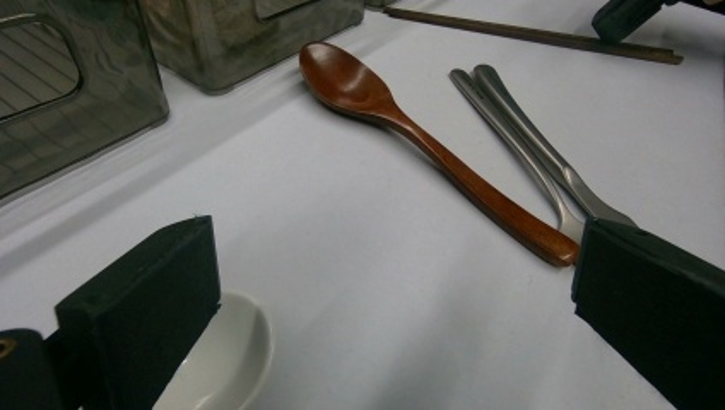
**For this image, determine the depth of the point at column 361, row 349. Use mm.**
Its depth is about 128mm.

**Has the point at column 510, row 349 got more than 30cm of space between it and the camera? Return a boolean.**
false

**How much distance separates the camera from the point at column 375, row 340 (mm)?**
130mm from the camera.

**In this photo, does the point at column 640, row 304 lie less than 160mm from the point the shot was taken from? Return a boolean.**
true

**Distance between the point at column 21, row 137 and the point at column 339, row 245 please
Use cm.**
12.8cm

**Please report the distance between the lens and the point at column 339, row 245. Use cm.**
15.4cm from the camera.

